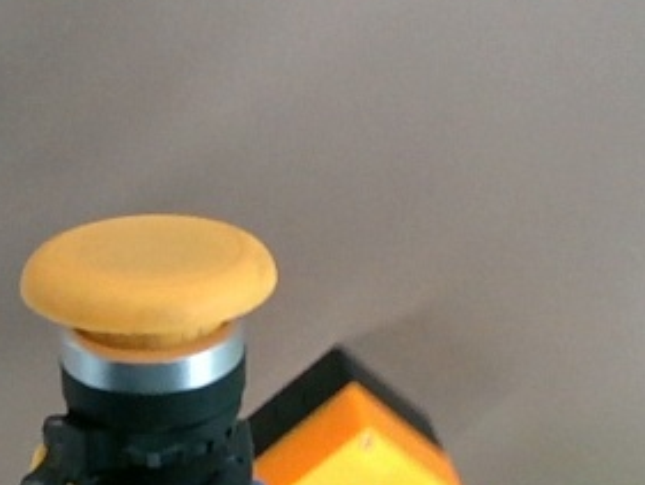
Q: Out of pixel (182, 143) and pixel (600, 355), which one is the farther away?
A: pixel (600, 355)
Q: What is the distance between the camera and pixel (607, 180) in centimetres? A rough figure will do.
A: around 43 cm
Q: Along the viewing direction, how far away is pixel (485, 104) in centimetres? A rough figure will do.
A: around 40 cm
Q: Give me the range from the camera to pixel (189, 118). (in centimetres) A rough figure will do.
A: around 37 cm
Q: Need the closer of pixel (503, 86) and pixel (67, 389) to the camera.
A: pixel (67, 389)
